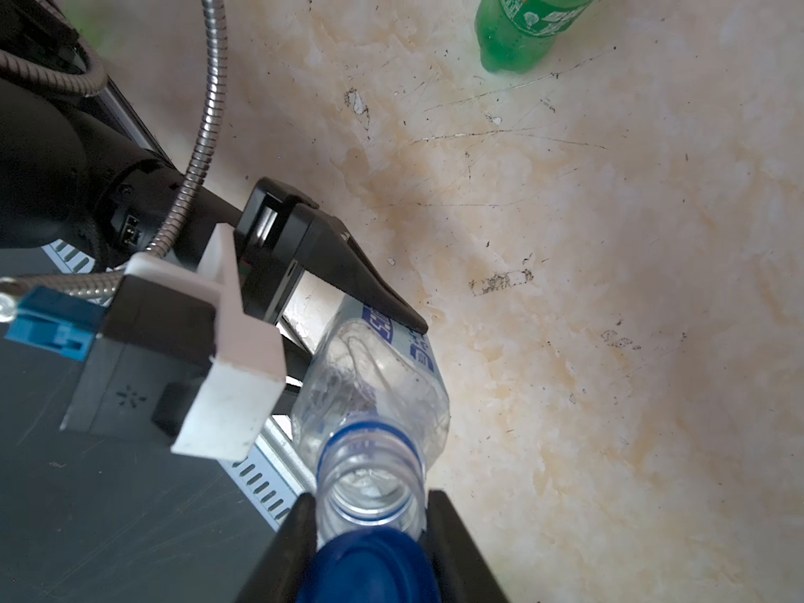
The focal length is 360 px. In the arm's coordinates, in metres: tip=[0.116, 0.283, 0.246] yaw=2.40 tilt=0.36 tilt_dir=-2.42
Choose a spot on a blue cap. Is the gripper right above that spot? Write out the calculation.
Blue cap: pixel (367, 595)
Where the gripper would land: (375, 518)
Error right in the image ≈ -0.002 m
Error up in the image ≈ 0.001 m
Image right, in the arm's axes = (cos(yaw), sin(yaw)) = (cos(2.40), sin(2.40)) = (-0.737, 0.675)
Image up, in the arm's axes = (-sin(yaw), cos(yaw)) = (-0.675, -0.737)
Move = error right × image right + error up × image up = -0.002 × (-0.737, 0.675) + 0.001 × (-0.675, -0.737) = (0.001, -0.002) m
Goal = tip + move = (0.116, 0.283) + (0.001, -0.002) = (0.117, 0.281) m
Distance to move = √(0.001² + (-0.002)²) = 0.002 m
Lined up (within 0.02 m)? 0.002 < 0.02, so yes
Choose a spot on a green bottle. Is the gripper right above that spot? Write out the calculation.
Green bottle: pixel (520, 27)
Where the gripper would land: (375, 518)
Error right in the image ≈ 0.100 m
Error up in the image ≈ 0.208 m
Image right, in the arm's axes = (cos(yaw), sin(yaw)) = (cos(2.40), sin(2.40)) = (-0.737, 0.675)
Image up, in the arm's axes = (-sin(yaw), cos(yaw)) = (-0.675, -0.737)
Move = error right × image right + error up × image up = 0.100 × (-0.737, 0.675) + 0.208 × (-0.675, -0.737) = (-0.214, -0.086) m
Goal = tip + move = (0.116, 0.283) + (-0.214, -0.086) = (-0.098, 0.197) m
Distance to move = √((-0.214)² + (-0.086)²) = 0.231 m
Lined up (within 0.02 m)? 0.231 ≥ 0.02, so no
